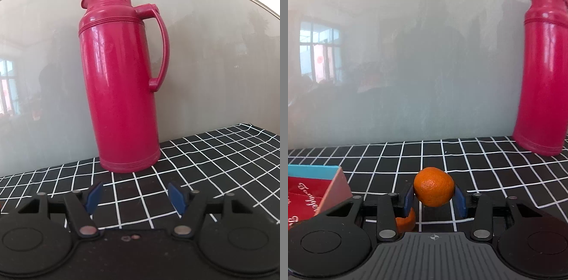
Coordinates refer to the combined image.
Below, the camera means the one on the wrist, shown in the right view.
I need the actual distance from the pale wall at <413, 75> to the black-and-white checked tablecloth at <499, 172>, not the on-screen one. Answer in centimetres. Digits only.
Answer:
24.9
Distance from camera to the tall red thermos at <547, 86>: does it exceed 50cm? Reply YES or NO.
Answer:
NO
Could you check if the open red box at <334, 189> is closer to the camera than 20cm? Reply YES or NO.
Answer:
YES
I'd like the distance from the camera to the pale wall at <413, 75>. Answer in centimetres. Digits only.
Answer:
31.6
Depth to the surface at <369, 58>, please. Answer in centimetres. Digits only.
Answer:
29.5
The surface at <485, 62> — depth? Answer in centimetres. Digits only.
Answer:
30.4
